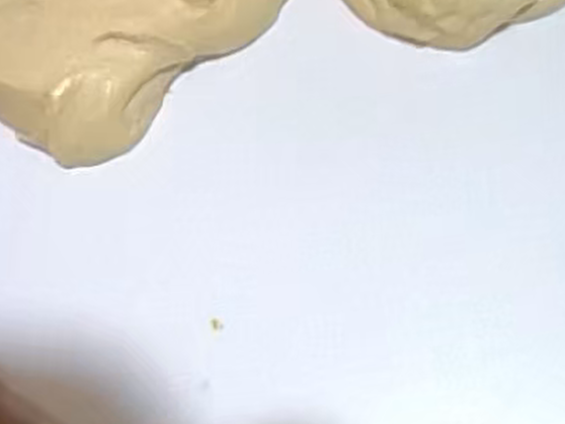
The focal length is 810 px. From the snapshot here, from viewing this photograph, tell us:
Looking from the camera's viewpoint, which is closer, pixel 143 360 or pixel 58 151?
pixel 58 151

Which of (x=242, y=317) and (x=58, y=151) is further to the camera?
(x=242, y=317)

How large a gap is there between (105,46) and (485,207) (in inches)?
12.46

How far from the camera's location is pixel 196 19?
1.879 ft

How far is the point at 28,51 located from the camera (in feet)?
1.890

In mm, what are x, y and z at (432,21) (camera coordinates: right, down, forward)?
(105, -133, 549)

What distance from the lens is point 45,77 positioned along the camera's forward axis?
57.1cm

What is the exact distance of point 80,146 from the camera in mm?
587

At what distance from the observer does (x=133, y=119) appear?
0.583m

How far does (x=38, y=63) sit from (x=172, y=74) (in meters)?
0.090

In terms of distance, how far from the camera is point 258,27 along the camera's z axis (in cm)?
58.5

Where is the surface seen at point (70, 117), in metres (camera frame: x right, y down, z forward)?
(-0.144, -0.066, 0.572)

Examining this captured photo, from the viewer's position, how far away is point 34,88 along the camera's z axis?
0.571 metres

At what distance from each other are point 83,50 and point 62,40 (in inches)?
0.64

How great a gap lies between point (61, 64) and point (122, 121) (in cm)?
5.7

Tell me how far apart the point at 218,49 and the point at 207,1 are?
0.114ft

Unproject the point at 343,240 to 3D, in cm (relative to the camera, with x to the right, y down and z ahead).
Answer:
(5.1, 2.2, 67.0)

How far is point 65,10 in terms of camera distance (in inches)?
22.78

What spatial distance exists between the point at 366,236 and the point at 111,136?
0.718 ft

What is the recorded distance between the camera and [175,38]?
0.572m

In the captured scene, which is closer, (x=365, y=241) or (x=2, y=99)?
(x=2, y=99)
